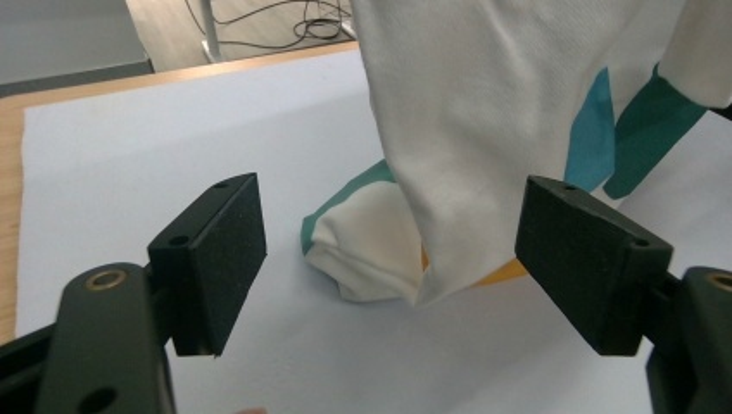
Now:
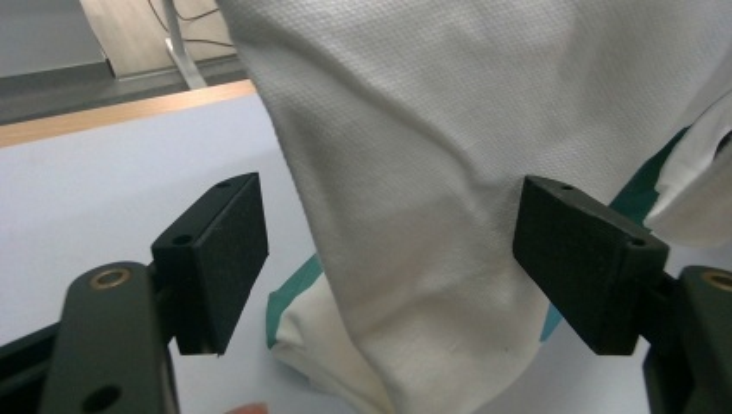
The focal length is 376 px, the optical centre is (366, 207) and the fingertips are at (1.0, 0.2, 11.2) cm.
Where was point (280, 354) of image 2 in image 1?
[314, 258]
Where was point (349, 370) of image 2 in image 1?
[385, 253]
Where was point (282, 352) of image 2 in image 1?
[316, 257]
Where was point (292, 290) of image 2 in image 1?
[327, 207]
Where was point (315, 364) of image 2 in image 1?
[348, 258]
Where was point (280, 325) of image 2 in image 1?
[315, 229]
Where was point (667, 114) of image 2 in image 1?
out of view
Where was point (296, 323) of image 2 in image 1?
[330, 226]
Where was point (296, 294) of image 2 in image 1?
[330, 207]
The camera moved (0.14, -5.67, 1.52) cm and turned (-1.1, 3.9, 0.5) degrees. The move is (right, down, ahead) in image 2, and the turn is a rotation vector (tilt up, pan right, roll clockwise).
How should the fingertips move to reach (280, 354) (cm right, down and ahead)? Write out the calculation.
Same point in image 1: (314, 258)
Lens distortion: small
Without the rotation = (314, 258) rotated by (1.1, -3.9, -0.5) degrees = (288, 252)
Parallax in y = 252 - 354 = -102 px
Pixels from centre = 252 - 207 = 45 px
Depth = (focal length · move down - pixels from centre · move ahead) / parallax = (376 · (-5.67) - 45 · 1.52) / (-102) = (-2131.92 - 68.4) / (-102) = -2200.32 / (-102) = 21.6 cm
Right of the camera = (x - centre x) · depth / focal length = (280 - 366) · 21.6 / 376 = -4.9 cm
Down from the camera = (y - centre y) · depth / focal length = (354 - 207) · 21.6 / 376 = 8.4 cm
From the fingertips = (right, down, depth) - fingertips = (-4.9, 8.4, 21.6) - (1.0, 0.2, 11.2) = (-5.9, 8.2, 10.4) cm
Would the fingertips close on that exact spot? no
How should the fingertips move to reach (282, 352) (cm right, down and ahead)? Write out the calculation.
Same point in image 1: (316, 257)
Lens distortion: small
Without the rotation = (316, 257) rotated by (1.1, -3.9, -0.5) degrees = (290, 251)
Parallax in y = 251 - 352 = -101 px
Pixels from centre = 251 - 207 = 44 px
Depth = (focal length · move down - pixels from centre · move ahead) / parallax = (376 · (-5.67) - 44 · 1.52) / (-101) = (-2131.92 - 66.88) / (-101) = -2198.8 / (-101) = 21.8 cm
Right of the camera = (x - centre x) · depth / focal length = (282 - 366) · 21.8 / 376 = -4.9 cm
Down from the camera = (y - centre y) · depth / focal length = (352 - 207) · 21.8 / 376 = 8.4 cm
From the fingertips = (right, down, depth) - fingertips = (-4.9, 8.4, 21.8) - (1.0, 0.2, 11.2) = (-5.9, 8.2, 10.6) cm
Would the fingertips close on that exact spot? no
